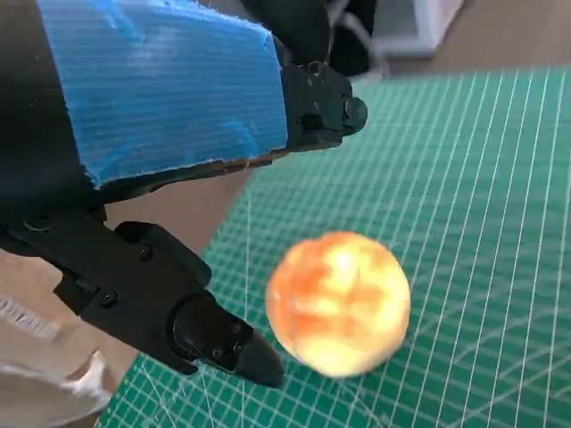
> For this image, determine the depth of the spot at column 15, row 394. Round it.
59 cm
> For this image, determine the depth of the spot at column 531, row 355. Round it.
16 cm
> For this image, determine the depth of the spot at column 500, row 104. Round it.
26 cm
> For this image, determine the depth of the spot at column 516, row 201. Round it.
21 cm
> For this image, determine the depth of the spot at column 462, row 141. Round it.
25 cm
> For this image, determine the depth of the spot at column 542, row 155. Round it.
22 cm
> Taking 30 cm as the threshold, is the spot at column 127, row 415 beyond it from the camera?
No
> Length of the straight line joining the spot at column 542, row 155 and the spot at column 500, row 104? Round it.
6 cm
